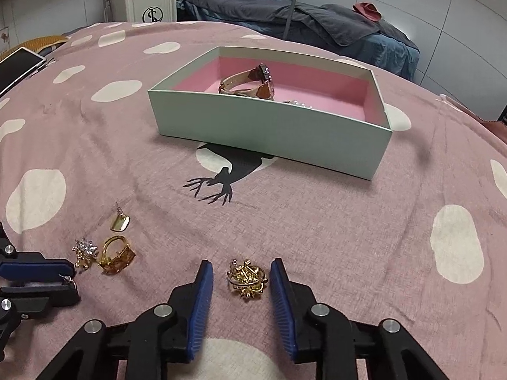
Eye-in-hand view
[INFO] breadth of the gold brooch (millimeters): 23
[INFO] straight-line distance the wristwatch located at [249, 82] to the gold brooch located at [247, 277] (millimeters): 246
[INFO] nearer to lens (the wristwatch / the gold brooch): gold brooch
